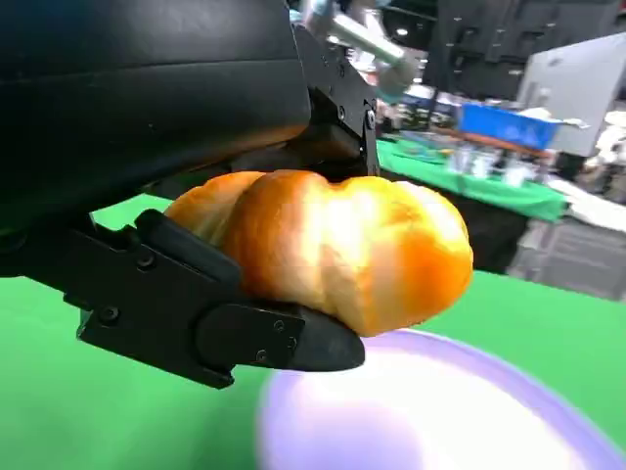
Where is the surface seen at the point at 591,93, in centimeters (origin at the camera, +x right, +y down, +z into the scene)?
(88.1, -46.3, 122.8)

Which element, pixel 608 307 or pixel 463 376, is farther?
pixel 608 307

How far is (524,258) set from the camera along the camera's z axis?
1.030 meters

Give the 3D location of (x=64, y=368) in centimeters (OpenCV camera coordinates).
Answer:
(-15.0, 7.8, 22.5)

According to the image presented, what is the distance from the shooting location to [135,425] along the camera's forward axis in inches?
7.84

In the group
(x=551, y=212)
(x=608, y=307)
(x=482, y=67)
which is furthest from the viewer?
(x=482, y=67)

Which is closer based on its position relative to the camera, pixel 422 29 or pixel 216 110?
pixel 216 110

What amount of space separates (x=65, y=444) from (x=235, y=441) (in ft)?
0.263

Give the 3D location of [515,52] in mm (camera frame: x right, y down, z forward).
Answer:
(1408, -1317, 2716)

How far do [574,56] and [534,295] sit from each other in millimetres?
1301

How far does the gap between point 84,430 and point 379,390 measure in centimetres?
17.0

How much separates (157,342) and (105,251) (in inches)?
0.89

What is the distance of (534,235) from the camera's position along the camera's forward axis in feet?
3.304

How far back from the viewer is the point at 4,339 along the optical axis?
0.777 ft

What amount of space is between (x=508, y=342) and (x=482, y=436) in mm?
157

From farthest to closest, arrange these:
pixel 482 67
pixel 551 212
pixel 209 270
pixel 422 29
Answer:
1. pixel 422 29
2. pixel 482 67
3. pixel 551 212
4. pixel 209 270

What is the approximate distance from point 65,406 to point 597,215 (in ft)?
4.467

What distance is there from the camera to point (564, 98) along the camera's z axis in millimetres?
1348

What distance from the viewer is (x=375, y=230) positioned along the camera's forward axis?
10.7 centimetres

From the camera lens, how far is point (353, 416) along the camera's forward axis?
233 mm

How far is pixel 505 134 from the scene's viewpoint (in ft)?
3.405

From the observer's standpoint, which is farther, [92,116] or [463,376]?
[463,376]

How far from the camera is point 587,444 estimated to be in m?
0.222
